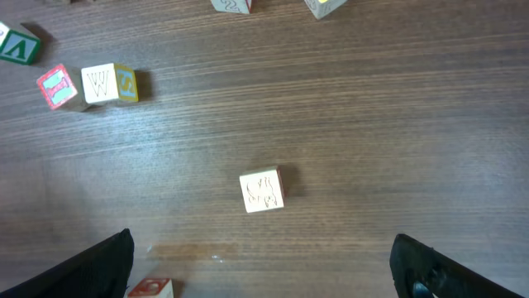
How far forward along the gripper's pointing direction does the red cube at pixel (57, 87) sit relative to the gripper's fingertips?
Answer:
That'd be 15.4 centimetres.
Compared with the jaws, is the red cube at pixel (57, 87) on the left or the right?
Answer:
I'm going with left.
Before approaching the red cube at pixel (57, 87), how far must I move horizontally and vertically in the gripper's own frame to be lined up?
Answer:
Shift 17.5 centimetres left and 2.5 centimetres up.
